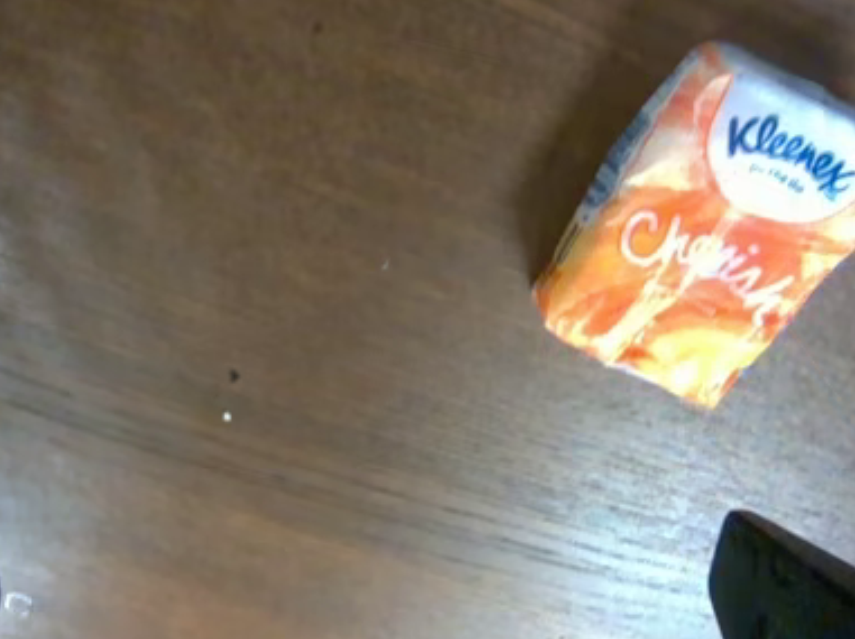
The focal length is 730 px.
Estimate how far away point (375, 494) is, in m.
0.243
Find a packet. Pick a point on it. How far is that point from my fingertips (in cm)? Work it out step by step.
Where the fingertips would meet: pixel (350, 557), depth ~ 9.5 cm
Packet: pixel (752, 176), depth ~ 15.9 cm
Ahead = object depth - fingertip depth = 15.9 - 9.5 = 6.4 cm
Right of the fingertips ~ 8.8 cm
Down from the fingertips ~ -6.1 cm
Total distance = sqrt(ahead**2 + right**2 + down**2) = sqrt(6.4**2 + 8.8**2 + (-6.1)**2) = 12.5 cm
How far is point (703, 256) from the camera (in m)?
0.167
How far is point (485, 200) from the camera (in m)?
0.196
